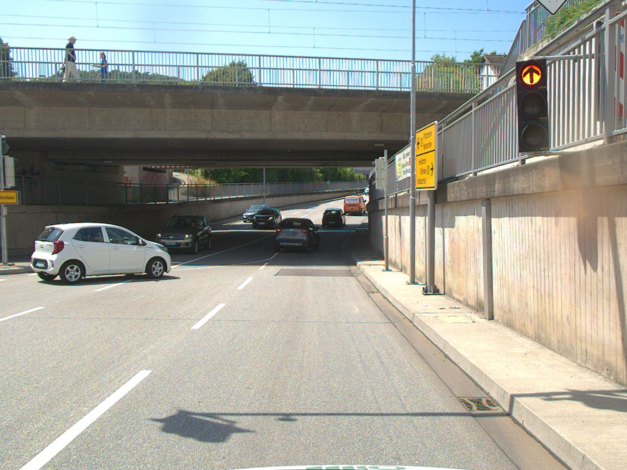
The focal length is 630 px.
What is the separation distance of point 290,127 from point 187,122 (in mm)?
4391

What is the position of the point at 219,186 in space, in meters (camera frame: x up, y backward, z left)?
(5.07, -69.03, 10.27)

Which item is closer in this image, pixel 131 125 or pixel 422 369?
pixel 422 369

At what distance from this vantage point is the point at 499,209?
30.3ft

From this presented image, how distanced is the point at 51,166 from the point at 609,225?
35764 millimetres

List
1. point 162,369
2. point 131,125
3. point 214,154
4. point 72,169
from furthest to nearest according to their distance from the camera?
point 72,169, point 214,154, point 131,125, point 162,369

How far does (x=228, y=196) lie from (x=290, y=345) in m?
53.3

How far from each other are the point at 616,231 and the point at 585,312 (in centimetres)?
106

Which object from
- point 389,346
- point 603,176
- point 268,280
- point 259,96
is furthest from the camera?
point 259,96

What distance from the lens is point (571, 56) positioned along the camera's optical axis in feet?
21.1

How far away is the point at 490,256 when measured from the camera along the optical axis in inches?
377

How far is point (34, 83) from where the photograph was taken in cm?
2333

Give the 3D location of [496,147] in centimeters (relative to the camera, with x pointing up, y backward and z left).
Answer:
(128, -967, -281)

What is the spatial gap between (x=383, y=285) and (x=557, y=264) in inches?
323

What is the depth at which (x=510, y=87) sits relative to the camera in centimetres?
887

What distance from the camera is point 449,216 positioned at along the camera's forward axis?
12771 millimetres

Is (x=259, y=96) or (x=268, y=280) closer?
(x=268, y=280)

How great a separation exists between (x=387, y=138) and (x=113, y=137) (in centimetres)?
1184

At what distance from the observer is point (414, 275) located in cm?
1708

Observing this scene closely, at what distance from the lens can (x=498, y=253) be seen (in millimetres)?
9364

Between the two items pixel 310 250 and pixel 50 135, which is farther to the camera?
pixel 310 250

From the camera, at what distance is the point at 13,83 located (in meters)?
26.4

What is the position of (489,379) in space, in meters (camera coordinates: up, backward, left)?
(-1.40, -6.42, -1.79)
